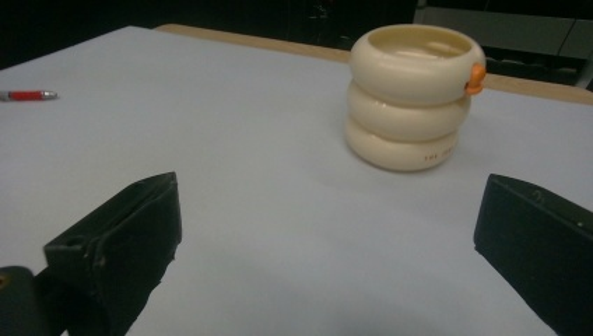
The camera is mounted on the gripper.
Along the viewing direction, how far away is point (491, 272)? Reply in plain English.

Measured from the camera, point (491, 272) is 19.6 cm away.

depth check: point (39, 129) beyond the cream ringed holder at (413, 98)? True or false?

True.

How far into the scene is point (277, 154), counting from the camera? Reply in plain English.

Judging by eye, point (277, 154) is 29.7 cm from the camera.

